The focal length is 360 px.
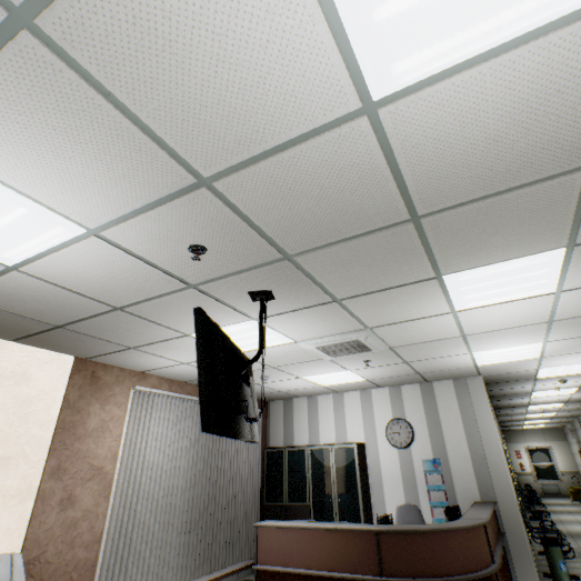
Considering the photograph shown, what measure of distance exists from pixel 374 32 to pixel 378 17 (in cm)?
5

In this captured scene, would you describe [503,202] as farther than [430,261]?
No

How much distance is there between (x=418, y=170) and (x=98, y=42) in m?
1.64

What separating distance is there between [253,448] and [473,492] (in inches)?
174

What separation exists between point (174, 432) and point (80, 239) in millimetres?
4737

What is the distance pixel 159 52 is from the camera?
1367mm

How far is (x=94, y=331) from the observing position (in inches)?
169

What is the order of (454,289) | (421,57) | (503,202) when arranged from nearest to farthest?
(421,57) < (503,202) < (454,289)

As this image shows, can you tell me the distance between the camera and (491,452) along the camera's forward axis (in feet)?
21.8

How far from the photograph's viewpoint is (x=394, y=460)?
741 centimetres

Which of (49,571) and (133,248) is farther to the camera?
(49,571)

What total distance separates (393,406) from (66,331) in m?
6.31

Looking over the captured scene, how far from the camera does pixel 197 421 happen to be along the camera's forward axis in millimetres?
6935

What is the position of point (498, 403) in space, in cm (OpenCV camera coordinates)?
(627, 337, 1088)

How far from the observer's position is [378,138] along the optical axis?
1786 millimetres

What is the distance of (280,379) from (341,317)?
3318 millimetres

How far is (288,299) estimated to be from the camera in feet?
11.7

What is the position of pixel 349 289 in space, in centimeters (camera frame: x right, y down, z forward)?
(57, -2, 340)

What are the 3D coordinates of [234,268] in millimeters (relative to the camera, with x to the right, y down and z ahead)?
(-463, -197, 2981)

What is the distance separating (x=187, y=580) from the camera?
19.8 feet

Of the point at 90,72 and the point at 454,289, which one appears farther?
the point at 454,289

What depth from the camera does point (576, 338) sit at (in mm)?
5010

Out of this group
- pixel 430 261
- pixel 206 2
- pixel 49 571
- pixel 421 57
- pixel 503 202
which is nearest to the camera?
pixel 206 2
